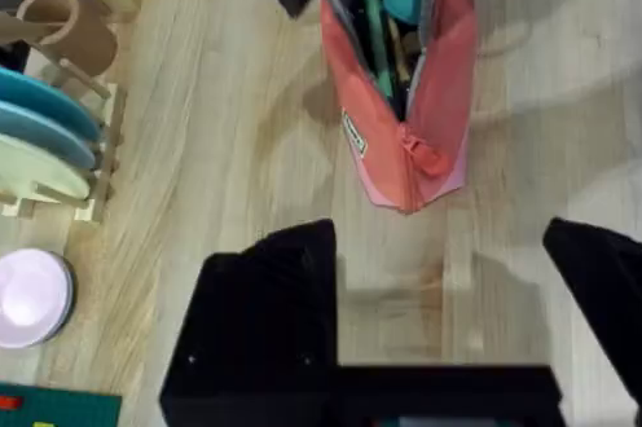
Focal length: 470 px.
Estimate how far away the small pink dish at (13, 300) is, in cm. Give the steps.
True size ≈ 7.9 cm
Opposite edges: (24, 249), (24, 347)
Apparent size = 347 - 249 = 98 px
Distance = focal length × true size / apparent size = 470 × 7.9 / 98 = 37.9 cm
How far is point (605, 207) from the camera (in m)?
0.36
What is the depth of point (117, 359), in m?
0.38
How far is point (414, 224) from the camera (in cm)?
37.4
